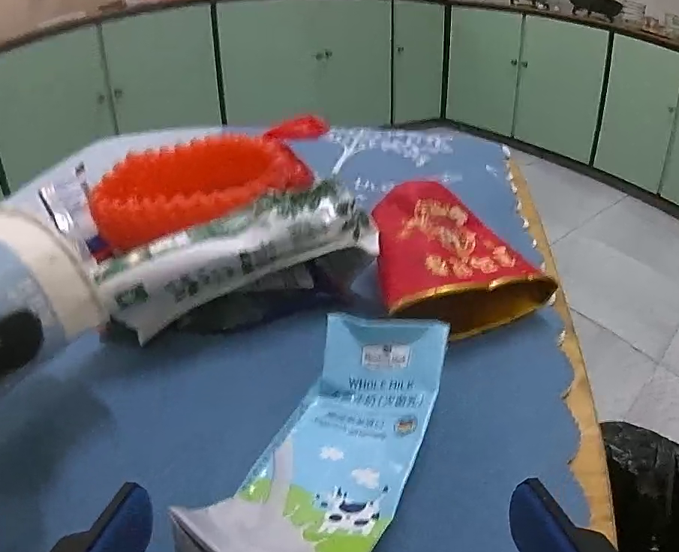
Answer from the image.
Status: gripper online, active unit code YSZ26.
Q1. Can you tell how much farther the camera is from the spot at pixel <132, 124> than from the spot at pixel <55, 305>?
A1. 137.5cm farther.

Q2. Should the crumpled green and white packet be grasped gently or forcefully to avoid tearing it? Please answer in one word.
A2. Gently

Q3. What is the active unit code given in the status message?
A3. The active unit code is YSZ26.

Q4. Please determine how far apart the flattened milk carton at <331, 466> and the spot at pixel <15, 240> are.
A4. roughly 13.6cm

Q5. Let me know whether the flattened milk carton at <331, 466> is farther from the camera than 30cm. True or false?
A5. false

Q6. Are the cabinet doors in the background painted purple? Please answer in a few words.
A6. No, they are green.

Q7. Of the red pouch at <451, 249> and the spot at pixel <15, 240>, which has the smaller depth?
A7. Looks like the spot at pixel <15, 240>.

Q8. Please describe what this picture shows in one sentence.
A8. The picture shows a table with a blue covering that holds a flattened milk carton, a red item with gold decoration, an orange-red bumpy ring and a green and white packet, with green cabinets in the background.

